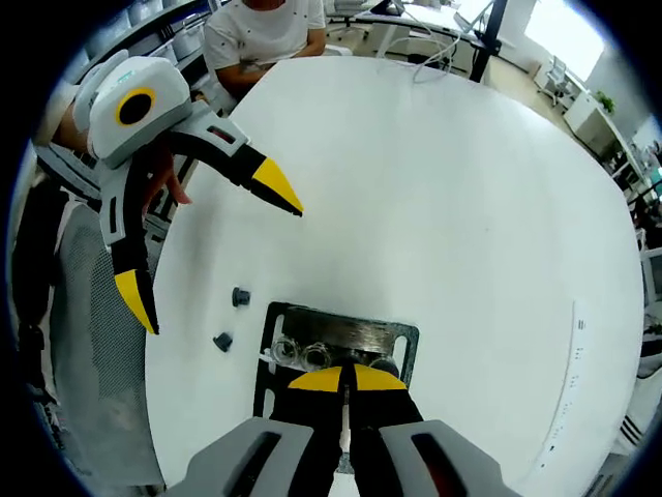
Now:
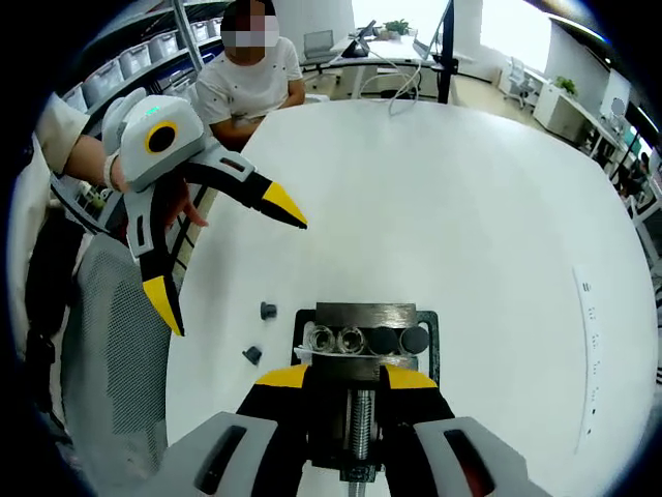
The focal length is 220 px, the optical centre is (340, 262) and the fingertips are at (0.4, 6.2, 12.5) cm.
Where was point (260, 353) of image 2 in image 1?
[231, 341]
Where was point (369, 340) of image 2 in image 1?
[336, 358]
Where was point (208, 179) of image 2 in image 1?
[193, 151]
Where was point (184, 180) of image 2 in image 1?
[168, 150]
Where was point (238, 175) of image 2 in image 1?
[226, 148]
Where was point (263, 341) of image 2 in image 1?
[234, 328]
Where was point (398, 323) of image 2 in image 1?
[372, 346]
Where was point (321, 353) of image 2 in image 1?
[284, 365]
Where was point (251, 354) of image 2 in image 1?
[222, 341]
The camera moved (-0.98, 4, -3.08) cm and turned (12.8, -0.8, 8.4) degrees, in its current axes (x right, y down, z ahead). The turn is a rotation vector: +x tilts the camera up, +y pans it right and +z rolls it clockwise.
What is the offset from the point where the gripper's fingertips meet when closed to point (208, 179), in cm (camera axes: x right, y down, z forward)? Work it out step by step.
Same point in image 1: (193, 151)
Lens distortion: too large to triangulate
Estimated depth ~ 16.8 cm
Right of the camera ~ -12.4 cm
Down from the camera ~ -7.7 cm
Offset = (right, down, depth) - fingertips = (-12.4, -7.7, 16.8) - (0.4, 6.2, 12.5) = (-12.8, -13.9, 4.3) cm
Between the fingers? no
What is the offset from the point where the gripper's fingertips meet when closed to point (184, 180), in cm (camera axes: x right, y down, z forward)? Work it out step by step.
Same point in image 1: (168, 150)
Lens distortion: too large to triangulate
Estimated depth ~ 16.4 cm
Right of the camera ~ -15.3 cm
Down from the camera ~ -8.0 cm
Offset = (right, down, depth) - fingertips = (-15.3, -8.0, 16.4) - (0.4, 6.2, 12.5) = (-15.7, -14.2, 3.9) cm
Between the fingers? no
